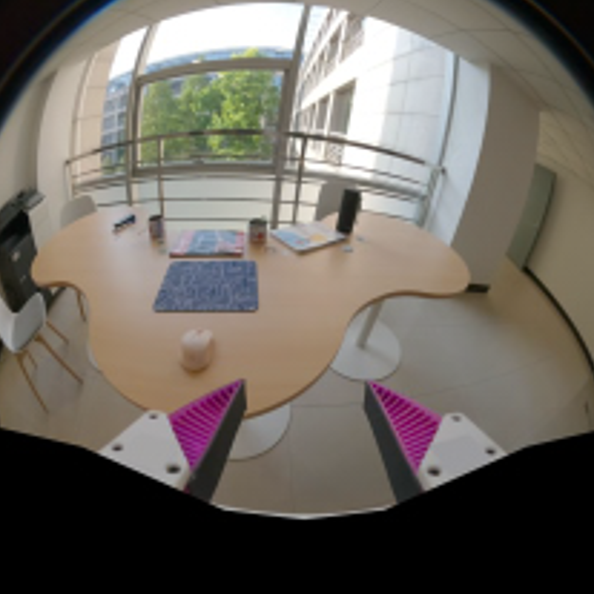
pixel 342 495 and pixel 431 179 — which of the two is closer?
pixel 342 495

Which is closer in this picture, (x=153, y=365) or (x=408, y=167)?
(x=153, y=365)

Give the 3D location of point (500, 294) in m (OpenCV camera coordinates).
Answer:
(2.573, -0.020, 2.389)

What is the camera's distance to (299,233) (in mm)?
1046

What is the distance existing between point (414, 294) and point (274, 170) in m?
1.79

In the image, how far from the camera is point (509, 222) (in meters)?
1.81

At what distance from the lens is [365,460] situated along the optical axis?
38.64 inches

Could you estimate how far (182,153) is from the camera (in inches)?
73.31

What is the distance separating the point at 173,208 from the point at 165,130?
814 millimetres

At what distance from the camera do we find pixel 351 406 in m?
1.23

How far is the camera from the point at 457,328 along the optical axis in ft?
5.94

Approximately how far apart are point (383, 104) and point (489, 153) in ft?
5.77

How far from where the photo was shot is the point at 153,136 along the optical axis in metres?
1.65

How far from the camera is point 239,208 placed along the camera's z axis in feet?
7.33

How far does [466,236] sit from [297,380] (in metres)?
2.26

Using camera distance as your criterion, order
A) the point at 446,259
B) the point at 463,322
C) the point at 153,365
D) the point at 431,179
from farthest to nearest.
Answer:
the point at 431,179 > the point at 463,322 > the point at 446,259 > the point at 153,365

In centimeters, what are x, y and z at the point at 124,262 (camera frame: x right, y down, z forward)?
(-63.9, -12.3, 76.2)

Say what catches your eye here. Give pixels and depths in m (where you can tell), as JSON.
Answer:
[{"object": "chair", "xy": [18, 322]}, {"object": "dark blue mouse mat", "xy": [208, 285], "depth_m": 0.719}, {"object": "light wooden table", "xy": [127, 311], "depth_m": 0.588}, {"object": "small white mouse", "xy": [196, 348], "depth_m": 0.496}]
